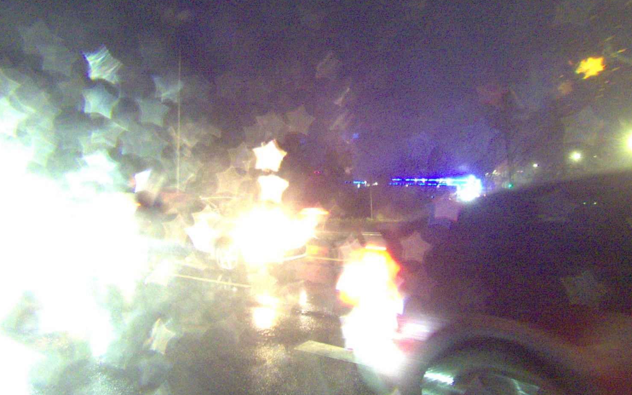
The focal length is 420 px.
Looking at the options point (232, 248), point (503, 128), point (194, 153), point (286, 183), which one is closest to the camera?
point (232, 248)

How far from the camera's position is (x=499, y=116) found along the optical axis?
30.2 m

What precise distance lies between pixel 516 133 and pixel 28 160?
7356 centimetres

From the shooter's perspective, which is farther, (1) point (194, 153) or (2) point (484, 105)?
(1) point (194, 153)

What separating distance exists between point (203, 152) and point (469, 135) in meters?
29.7

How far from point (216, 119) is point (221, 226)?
43885 millimetres

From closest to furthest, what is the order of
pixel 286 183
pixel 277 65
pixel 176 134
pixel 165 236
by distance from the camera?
1. pixel 277 65
2. pixel 165 236
3. pixel 176 134
4. pixel 286 183

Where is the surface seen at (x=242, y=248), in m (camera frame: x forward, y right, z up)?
(7.51, -1.31, -0.87)

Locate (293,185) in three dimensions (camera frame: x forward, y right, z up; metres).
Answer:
(37.94, -2.06, 1.08)

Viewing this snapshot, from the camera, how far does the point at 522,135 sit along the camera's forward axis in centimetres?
2860

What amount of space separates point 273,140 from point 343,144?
24.3ft

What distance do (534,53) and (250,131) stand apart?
46881mm

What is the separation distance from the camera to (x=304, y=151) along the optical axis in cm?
4425

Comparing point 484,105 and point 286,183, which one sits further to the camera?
point 286,183

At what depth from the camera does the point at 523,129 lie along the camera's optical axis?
97.2ft

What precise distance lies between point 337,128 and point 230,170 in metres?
14.7

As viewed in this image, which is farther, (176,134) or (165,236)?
(176,134)

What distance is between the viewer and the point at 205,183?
4801 centimetres

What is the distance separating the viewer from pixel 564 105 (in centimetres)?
4207

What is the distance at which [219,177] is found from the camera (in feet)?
158

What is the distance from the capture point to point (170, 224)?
339 inches

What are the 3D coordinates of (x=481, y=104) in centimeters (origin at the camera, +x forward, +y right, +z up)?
(3165, 1211, 665)

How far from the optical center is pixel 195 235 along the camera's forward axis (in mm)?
8173
